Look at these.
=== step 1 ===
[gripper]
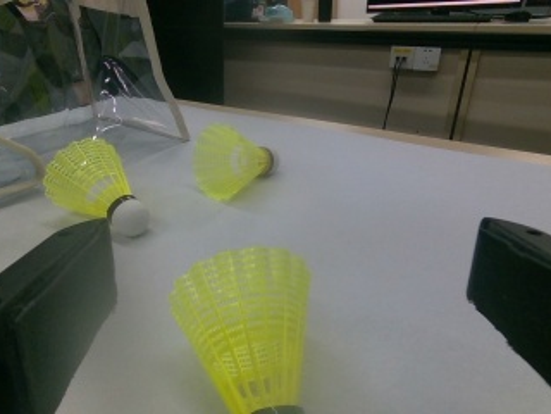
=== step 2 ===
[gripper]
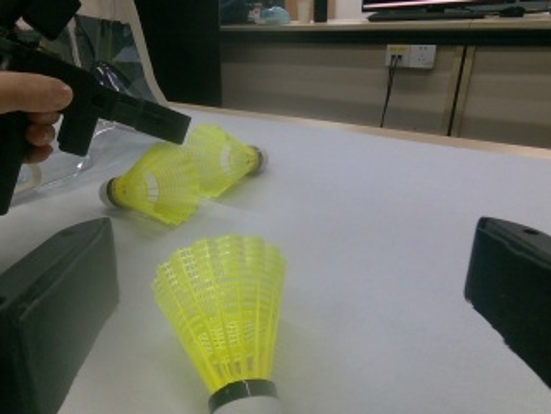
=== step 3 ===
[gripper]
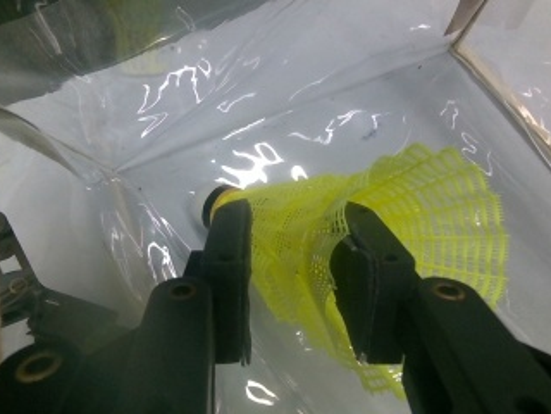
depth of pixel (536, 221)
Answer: 21.2 cm
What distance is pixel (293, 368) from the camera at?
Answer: 18.1 cm
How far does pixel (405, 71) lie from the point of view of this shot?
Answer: 24.7 cm
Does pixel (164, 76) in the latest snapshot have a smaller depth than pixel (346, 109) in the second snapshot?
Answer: yep
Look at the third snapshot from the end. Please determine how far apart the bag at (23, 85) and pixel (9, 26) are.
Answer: 4.8 cm
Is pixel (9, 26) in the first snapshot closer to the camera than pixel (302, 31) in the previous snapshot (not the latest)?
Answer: yep
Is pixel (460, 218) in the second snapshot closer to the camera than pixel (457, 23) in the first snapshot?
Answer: yep
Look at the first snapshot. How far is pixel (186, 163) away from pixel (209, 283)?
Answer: 26.6 cm
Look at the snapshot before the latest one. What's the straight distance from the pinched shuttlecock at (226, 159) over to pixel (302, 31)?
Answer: 149.8 cm
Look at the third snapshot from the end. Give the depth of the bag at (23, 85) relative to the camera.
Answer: 32.3 cm
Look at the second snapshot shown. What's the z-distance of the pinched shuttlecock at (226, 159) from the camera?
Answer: 34.7 cm
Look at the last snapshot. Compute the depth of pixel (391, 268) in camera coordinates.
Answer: 7.5 cm
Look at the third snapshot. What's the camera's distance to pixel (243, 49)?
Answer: 25.6 cm
